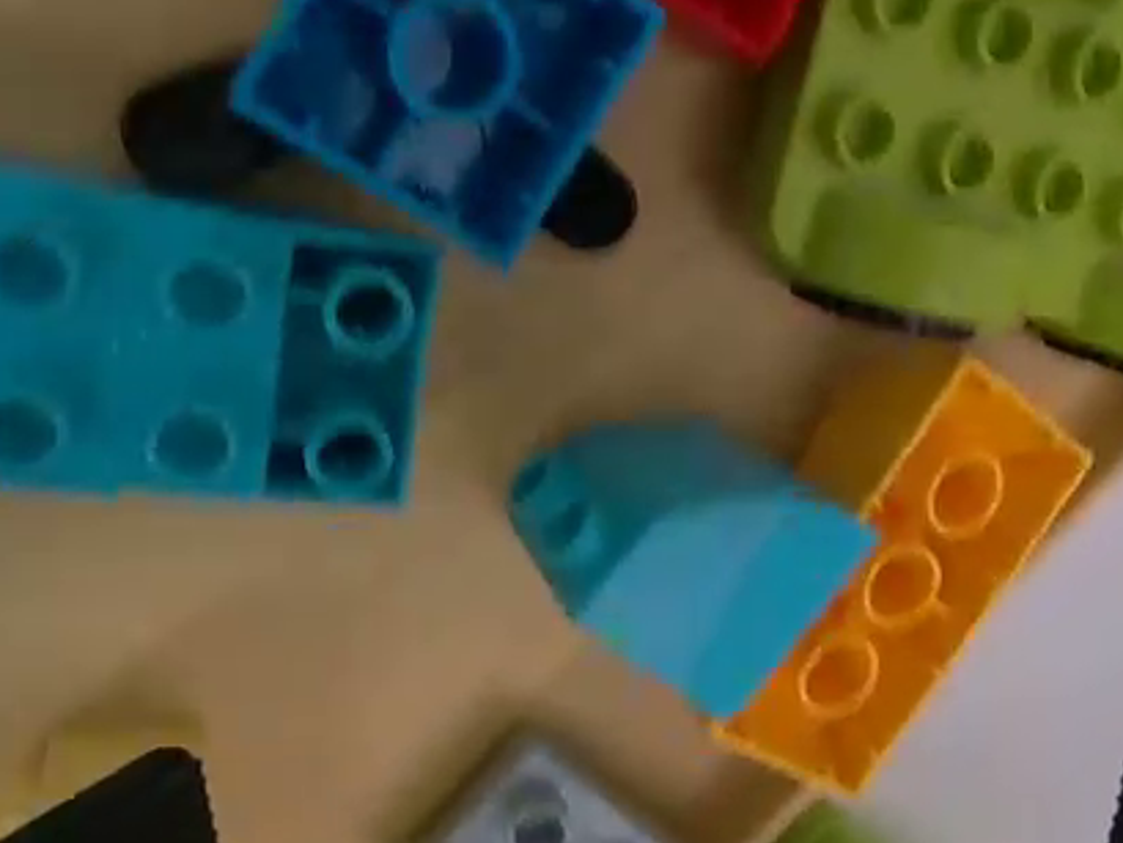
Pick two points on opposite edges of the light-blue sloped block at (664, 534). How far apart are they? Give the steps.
Actual size ~ 4.3 cm
Edge pixels: (547, 450), (802, 632)
Size in the image = sqrt((802 - 547)**2 + (632 - 450)**2) = 313 px
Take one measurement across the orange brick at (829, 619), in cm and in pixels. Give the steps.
Actual size ~ 6.6 cm
Edge pixels: (736, 751), (1001, 377)
Size in the image = sqrt((1001 - 736)**2 + (751 - 377)**2) = 458 px
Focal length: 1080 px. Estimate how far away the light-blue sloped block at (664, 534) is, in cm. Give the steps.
Distance = focal length * actual size / size in the image = 1080 * 4.3 / 313 = 14.8 cm
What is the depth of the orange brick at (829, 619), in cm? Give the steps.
Distance = focal length * actual size / size in the image = 1080 * 6.6 / 458 = 15.6 cm
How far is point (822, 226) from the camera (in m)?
0.138
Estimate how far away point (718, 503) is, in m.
0.134
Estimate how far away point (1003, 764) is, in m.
0.217
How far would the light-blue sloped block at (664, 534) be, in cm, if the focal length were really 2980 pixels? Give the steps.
Distance = focal length * actual size / size in the image = 2980 * 4.3 / 313 = 40.9 cm
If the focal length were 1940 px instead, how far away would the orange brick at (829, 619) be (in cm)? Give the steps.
Distance = focal length * actual size / size in the image = 1940 * 6.6 / 458 = 28.0 cm
